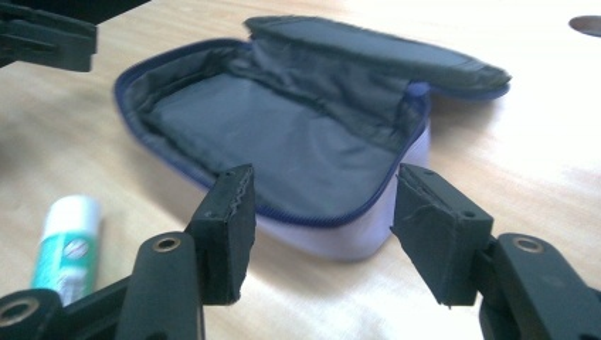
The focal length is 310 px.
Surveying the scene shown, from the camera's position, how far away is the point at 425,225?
80mm

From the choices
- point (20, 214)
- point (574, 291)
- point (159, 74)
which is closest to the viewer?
point (574, 291)

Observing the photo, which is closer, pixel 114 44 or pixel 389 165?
pixel 389 165

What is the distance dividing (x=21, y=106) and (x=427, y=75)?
0.370m

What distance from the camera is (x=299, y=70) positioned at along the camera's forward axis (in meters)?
0.252

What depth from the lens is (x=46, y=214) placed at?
8.00 inches

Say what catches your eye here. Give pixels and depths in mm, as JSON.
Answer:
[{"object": "case", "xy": [284, 133], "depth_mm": 223}, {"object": "glue stick", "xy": [67, 245], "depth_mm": 159}]

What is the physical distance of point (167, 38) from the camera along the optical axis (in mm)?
372

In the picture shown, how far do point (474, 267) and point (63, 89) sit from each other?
39.1 centimetres

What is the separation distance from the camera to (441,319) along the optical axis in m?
0.138

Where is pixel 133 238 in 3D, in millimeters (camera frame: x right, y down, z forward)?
(-99, 41, 183)

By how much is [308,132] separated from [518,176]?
0.134 m

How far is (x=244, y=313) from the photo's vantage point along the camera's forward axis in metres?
0.148

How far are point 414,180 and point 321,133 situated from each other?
133 millimetres

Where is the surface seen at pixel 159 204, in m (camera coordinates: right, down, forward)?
(-0.091, 0.023, 0.199)

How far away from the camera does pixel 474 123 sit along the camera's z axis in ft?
0.714

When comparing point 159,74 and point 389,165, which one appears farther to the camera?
point 159,74

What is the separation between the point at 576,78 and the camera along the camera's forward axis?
0.240 meters
